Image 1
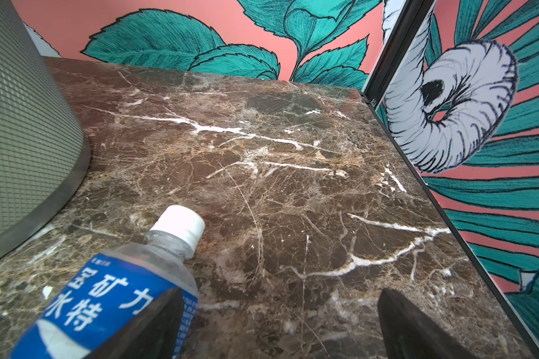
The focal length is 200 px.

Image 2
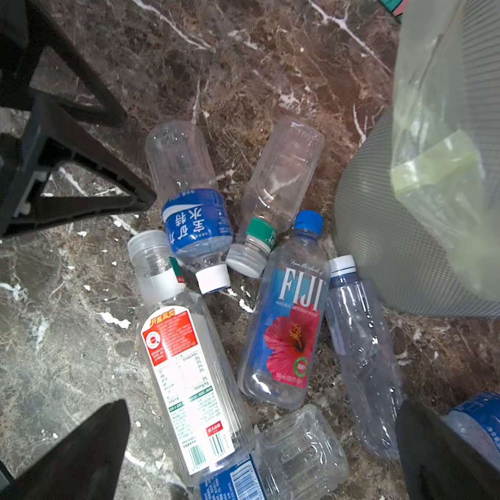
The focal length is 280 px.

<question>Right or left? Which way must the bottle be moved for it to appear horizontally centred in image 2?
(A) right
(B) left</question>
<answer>B</answer>
